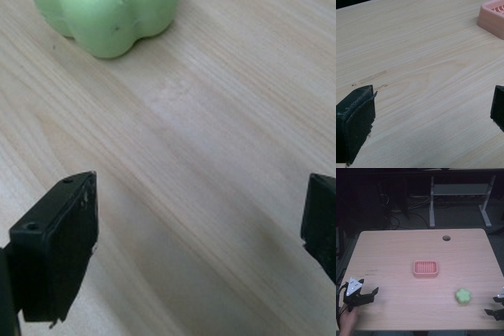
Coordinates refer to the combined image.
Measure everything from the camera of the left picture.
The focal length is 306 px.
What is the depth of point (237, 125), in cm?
13.6
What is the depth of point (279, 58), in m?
0.15
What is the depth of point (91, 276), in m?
0.12
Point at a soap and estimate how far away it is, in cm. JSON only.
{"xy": [108, 21], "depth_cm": 12.2}
